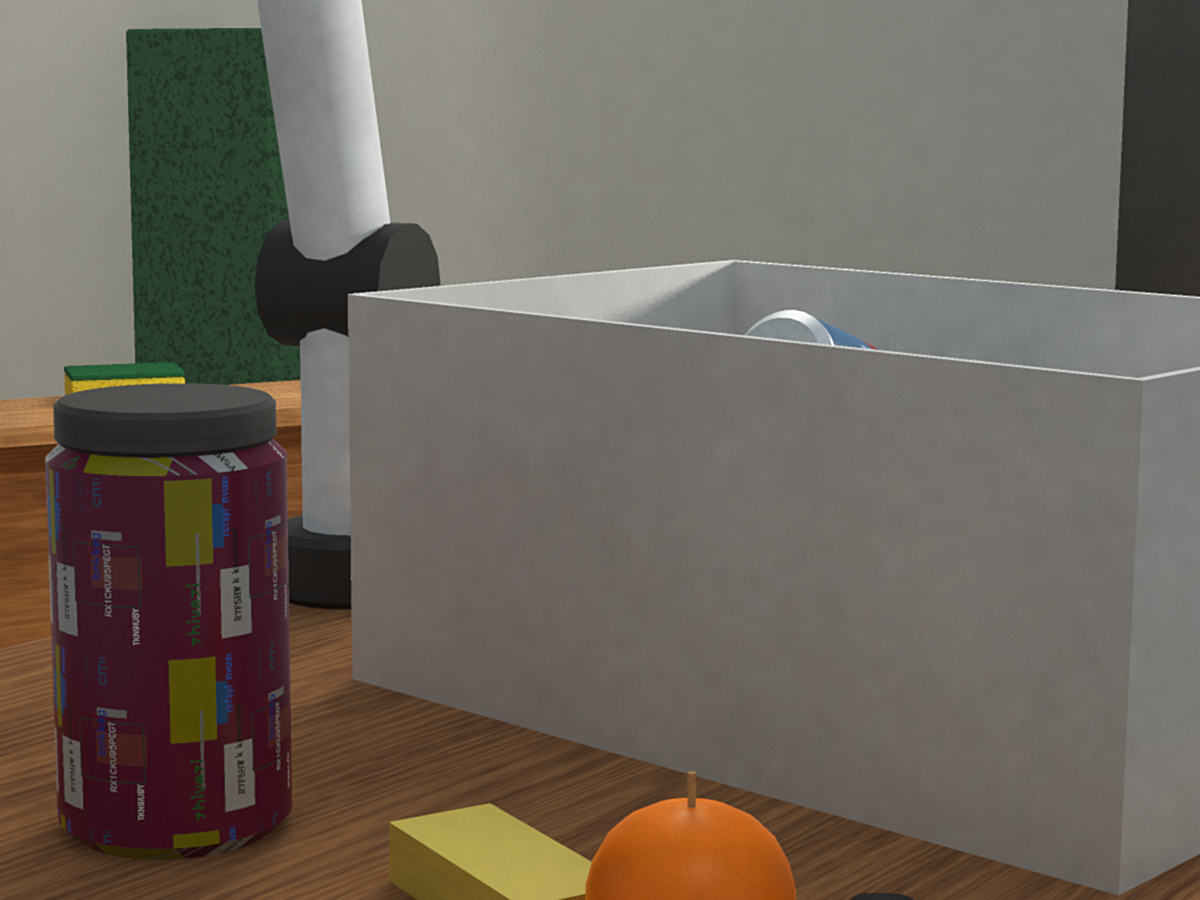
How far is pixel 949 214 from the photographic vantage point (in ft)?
13.597

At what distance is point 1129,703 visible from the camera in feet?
2.371

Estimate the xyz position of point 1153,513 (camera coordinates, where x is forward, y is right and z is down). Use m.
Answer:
(0.719, 0.178, 0.020)

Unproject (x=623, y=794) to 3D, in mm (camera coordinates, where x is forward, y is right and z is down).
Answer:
(832, 9, 128)

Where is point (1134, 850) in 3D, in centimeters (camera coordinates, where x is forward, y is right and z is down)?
(73.7, 17.6, 13.2)

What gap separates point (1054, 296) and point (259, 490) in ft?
1.391

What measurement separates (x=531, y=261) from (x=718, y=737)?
291.8 centimetres

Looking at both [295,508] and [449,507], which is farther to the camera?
[295,508]

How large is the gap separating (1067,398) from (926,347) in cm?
34.5

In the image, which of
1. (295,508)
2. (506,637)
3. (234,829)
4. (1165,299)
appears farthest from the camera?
(295,508)

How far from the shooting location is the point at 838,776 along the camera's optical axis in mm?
807

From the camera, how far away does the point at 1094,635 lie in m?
0.727

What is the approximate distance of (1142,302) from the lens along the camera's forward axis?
98.7cm

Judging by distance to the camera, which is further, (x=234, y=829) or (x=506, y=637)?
(x=506, y=637)

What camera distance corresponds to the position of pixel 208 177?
3.267 m

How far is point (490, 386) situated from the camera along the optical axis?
90.5cm

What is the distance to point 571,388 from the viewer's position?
2.870 ft

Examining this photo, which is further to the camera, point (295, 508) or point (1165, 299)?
point (295, 508)

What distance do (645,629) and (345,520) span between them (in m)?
0.297

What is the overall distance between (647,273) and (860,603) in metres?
0.340

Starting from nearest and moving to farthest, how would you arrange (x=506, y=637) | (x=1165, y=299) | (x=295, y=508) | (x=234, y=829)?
(x=234, y=829) → (x=506, y=637) → (x=1165, y=299) → (x=295, y=508)

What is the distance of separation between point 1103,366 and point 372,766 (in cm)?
37.9

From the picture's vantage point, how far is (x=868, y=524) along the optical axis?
2.573ft
